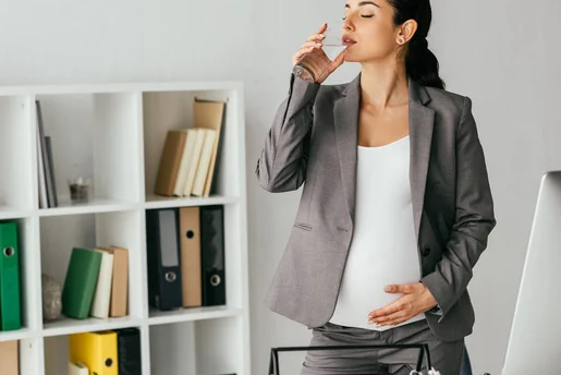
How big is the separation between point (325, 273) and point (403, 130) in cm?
40

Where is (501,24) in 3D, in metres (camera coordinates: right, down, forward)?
(0.93, -0.68, 4.14)

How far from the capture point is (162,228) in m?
3.21

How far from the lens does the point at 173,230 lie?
3.23m

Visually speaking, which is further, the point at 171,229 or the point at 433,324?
the point at 171,229

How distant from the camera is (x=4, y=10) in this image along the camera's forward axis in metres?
3.22

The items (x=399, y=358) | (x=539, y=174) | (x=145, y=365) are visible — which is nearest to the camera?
(x=399, y=358)

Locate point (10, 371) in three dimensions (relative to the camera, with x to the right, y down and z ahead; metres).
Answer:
(-0.85, 0.58, 3.14)

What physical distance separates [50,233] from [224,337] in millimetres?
688

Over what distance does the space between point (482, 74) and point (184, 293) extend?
1.63 metres

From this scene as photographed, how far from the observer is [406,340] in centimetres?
235

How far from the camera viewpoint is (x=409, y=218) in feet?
7.74

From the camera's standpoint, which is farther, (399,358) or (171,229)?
(171,229)

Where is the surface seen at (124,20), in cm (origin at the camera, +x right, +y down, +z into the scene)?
(-53, -57, 340)

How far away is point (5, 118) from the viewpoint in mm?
3112

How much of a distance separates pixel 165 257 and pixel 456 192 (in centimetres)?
114

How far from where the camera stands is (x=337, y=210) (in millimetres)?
2363

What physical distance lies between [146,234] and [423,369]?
129cm

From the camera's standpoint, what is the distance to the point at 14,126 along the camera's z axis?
3.05 m

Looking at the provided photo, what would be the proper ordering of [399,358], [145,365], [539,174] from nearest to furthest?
[399,358]
[145,365]
[539,174]

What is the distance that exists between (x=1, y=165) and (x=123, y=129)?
0.40 metres

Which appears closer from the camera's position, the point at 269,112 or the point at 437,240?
the point at 437,240

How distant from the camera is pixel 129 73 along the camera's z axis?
3.41 meters
